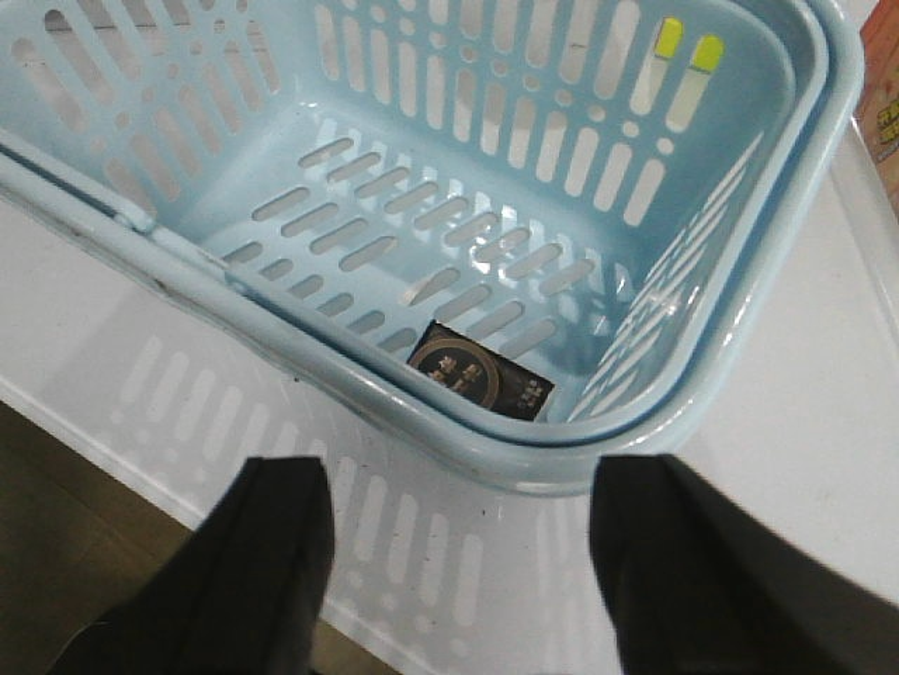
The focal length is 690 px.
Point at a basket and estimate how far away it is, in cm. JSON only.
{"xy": [566, 182], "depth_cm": 40.0}
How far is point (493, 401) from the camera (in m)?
0.350
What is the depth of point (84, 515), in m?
1.122
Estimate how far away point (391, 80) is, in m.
0.414
